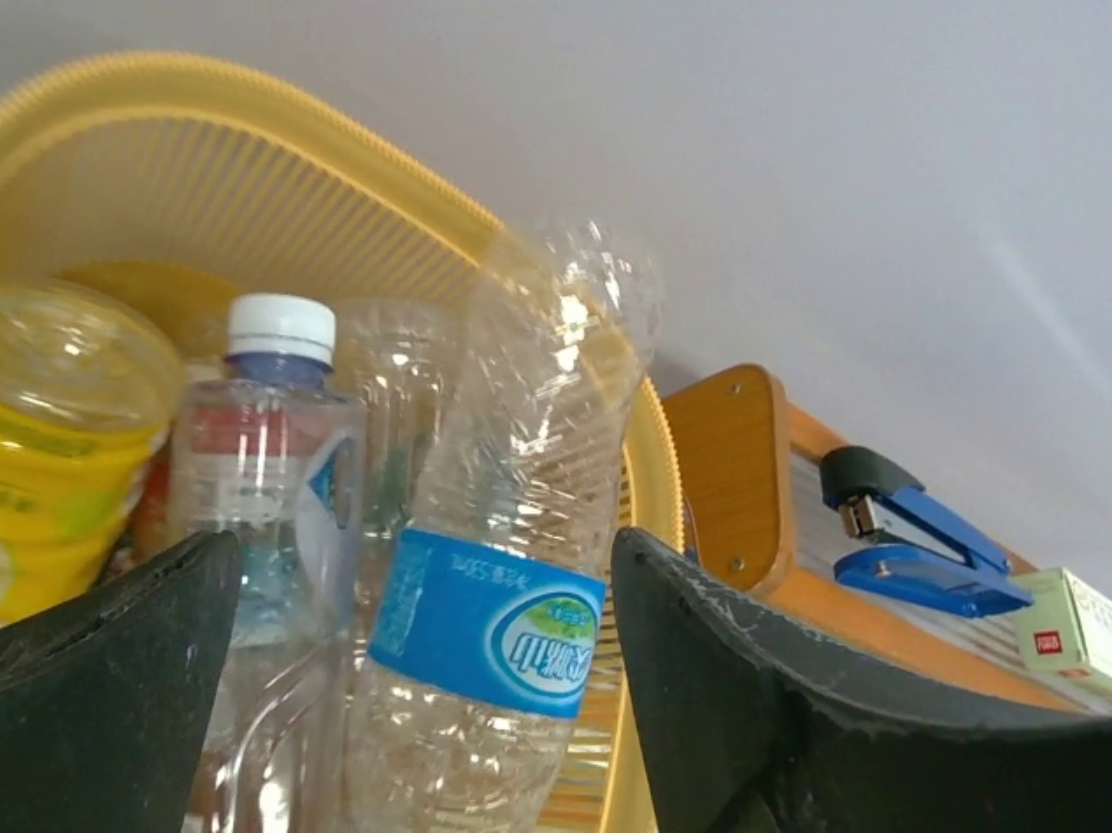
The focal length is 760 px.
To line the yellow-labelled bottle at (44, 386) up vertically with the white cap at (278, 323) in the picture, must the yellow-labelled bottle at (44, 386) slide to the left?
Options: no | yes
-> no
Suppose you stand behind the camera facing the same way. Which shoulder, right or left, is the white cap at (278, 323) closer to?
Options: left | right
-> left
